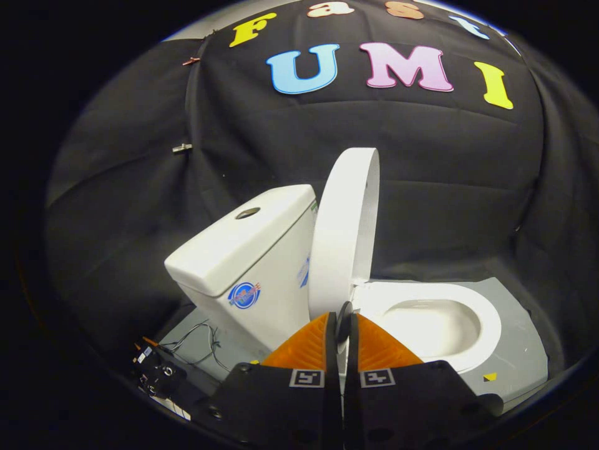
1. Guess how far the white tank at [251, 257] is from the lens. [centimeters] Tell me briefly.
27 cm from the camera.
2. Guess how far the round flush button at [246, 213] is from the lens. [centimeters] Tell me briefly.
37 cm from the camera.
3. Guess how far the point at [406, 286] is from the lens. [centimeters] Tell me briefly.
50 cm from the camera.
